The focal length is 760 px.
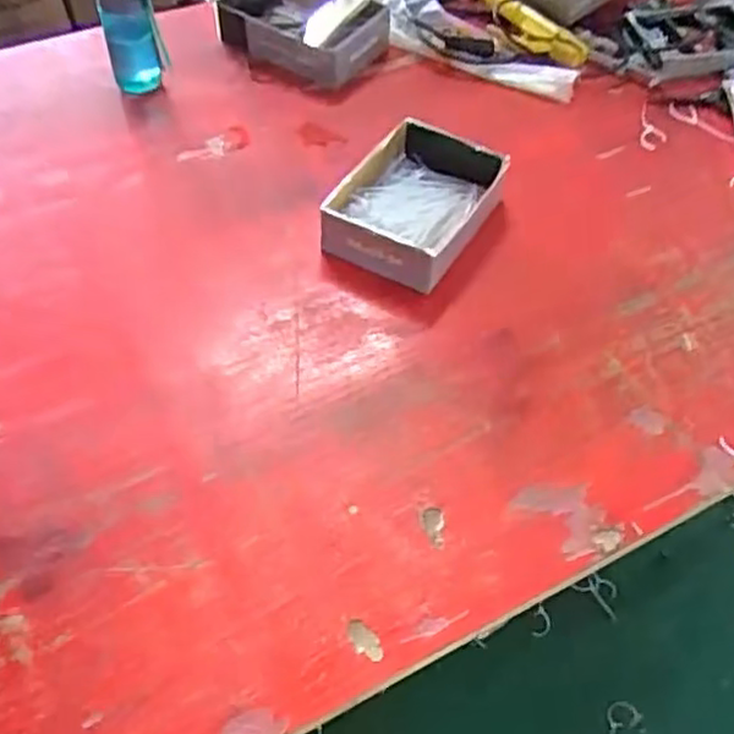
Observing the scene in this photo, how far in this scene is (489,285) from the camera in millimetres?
1059

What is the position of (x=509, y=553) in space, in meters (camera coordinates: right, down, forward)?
(0.150, 0.199, 0.783)

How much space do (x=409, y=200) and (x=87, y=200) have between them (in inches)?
18.29

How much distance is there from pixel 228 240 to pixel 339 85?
1.187ft

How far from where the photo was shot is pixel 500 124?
4.260 ft

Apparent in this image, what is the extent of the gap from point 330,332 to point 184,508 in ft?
1.011

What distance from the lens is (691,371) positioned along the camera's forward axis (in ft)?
3.219

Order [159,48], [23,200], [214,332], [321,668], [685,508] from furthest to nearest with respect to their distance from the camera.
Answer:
[159,48]
[23,200]
[214,332]
[685,508]
[321,668]

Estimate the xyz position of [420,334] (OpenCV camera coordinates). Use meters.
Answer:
(0.069, -0.036, 0.999)

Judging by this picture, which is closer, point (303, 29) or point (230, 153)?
point (230, 153)

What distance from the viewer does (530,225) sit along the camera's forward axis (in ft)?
3.716

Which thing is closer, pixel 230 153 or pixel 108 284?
pixel 108 284

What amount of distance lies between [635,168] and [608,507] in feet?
2.116

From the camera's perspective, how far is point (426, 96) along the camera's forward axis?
134.8 cm

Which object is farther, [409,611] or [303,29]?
[303,29]

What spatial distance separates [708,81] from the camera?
139.5 centimetres

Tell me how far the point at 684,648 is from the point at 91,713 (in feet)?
4.096

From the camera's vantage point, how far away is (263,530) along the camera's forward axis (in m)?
0.800

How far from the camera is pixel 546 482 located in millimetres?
865

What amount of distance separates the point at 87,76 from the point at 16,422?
661 mm

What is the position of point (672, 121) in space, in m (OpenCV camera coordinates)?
(0.509, -0.398, 1.333)

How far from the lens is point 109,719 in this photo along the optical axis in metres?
0.672

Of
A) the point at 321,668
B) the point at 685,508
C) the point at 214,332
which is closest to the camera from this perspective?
the point at 321,668
